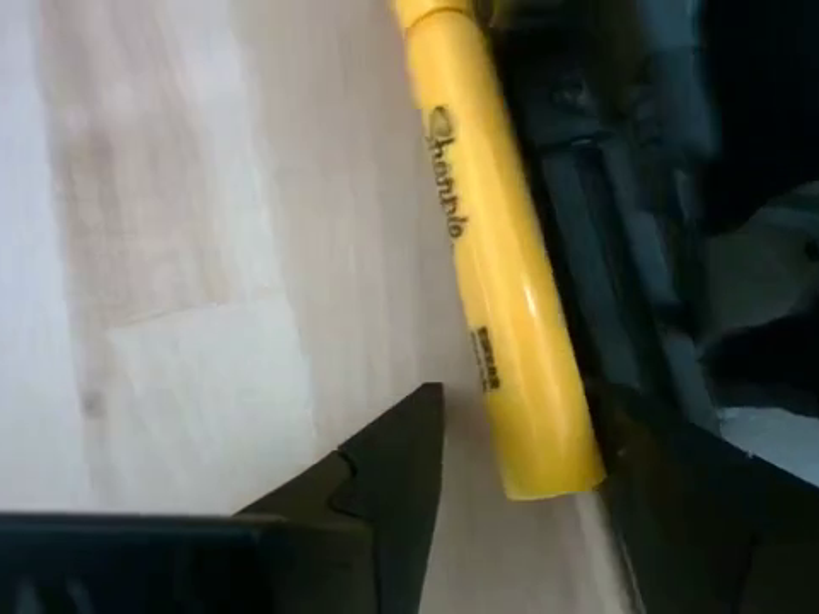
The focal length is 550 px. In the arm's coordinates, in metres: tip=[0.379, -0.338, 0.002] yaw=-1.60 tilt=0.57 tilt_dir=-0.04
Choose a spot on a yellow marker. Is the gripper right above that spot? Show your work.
Yellow marker: pixel (499, 256)
Spot straight below the gripper: (504, 408)
Offset right in the picture ≈ -0.002 m
Offset up in the picture ≈ 0.028 m
Picture right, in the arm's axes = (cos(yaw), sin(yaw)) = (cos(-1.60), sin(-1.60)) = (-0.029, -1.000)
Picture up, in the arm's axes = (-sin(yaw), cos(yaw)) = (1.000, -0.029)
Move = offset right * picture right + offset up * picture up = -0.002 * (-0.029, -1.000) + 0.028 * (1.000, -0.029) = (0.028, 0.001) m
Target = tip + move = (0.379, -0.338) + (0.028, 0.001) = (0.407, -0.337) m
Length of the move = sqrt(0.028^2 + 0.001^2) = 0.028 m
Lined up (within 0.02 m)? 0.028 >= 0.02, so no
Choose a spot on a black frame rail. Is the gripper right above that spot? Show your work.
Black frame rail: pixel (620, 256)
Spot straight below the gripper: (504, 408)
Offset right in the picture ≈ 0.024 m
Offset up in the picture ≈ 0.031 m
Picture right, in the arm's axes = (cos(yaw), sin(yaw)) = (cos(-1.60), sin(-1.60)) = (-0.029, -1.000)
Picture up, in the arm's axes = (-sin(yaw), cos(yaw)) = (1.000, -0.029)
Move = offset right * picture right + offset up * picture up = 0.024 * (-0.029, -1.000) + 0.031 * (1.000, -0.029) = (0.030, -0.025) m
Target = tip + move = (0.379, -0.338) + (0.030, -0.025) = (0.409, -0.363) m
Length of the move = sqrt(0.030^2 + (-0.025)^2) = 0.039 m
Lined up (within 0.02 m)? 0.039 >= 0.02, so no
